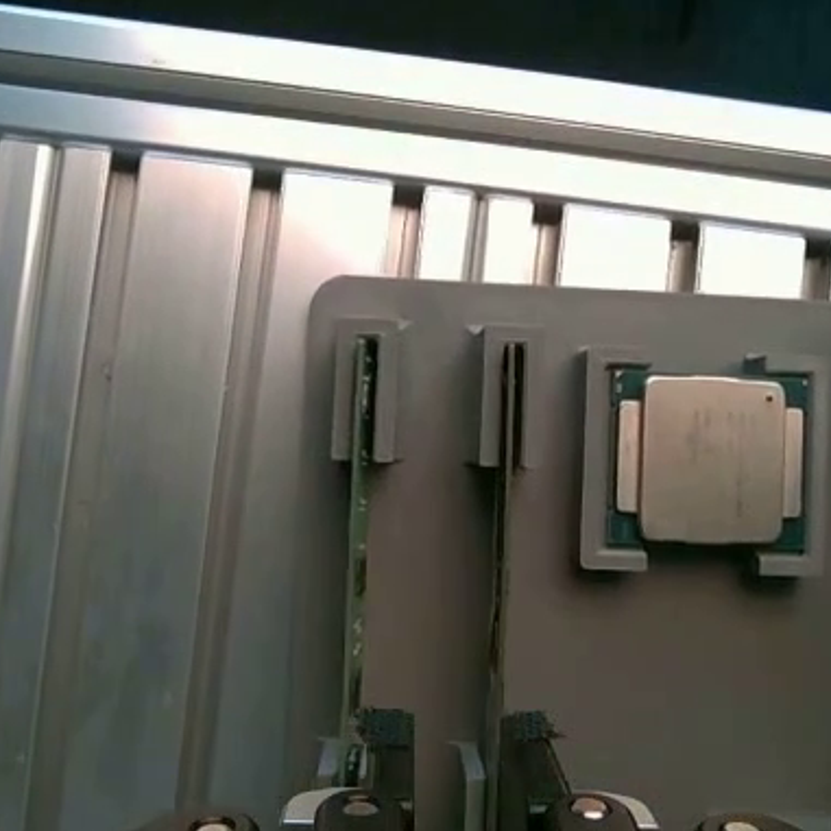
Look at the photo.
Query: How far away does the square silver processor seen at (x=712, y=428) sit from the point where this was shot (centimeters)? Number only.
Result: 22.1
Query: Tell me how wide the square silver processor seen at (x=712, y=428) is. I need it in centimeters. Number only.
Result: 3.7
